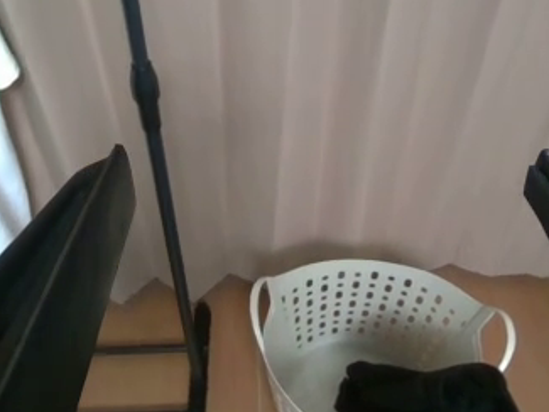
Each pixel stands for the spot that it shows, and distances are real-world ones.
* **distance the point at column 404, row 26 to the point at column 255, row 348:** 0.84 m
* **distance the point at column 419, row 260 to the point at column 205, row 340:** 0.59 m
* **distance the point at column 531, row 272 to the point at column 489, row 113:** 0.66 m
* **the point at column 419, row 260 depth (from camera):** 1.42 m
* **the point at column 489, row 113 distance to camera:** 1.06 m
